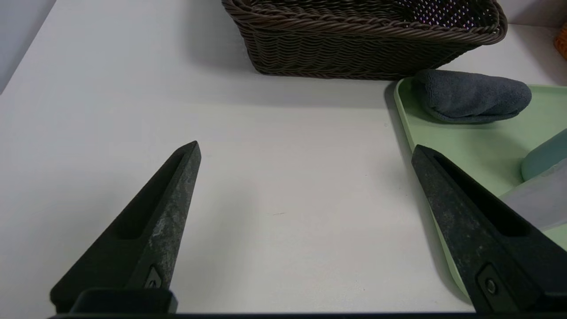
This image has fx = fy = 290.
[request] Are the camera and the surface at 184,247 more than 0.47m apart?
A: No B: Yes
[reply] A
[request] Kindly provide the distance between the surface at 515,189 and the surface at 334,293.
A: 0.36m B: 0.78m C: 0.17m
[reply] C
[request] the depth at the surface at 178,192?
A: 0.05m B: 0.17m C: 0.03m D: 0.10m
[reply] D
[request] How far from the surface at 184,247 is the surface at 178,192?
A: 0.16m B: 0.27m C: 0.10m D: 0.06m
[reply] A
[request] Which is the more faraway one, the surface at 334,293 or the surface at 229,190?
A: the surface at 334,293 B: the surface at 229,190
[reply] B
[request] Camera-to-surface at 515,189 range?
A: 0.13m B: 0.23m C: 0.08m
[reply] B
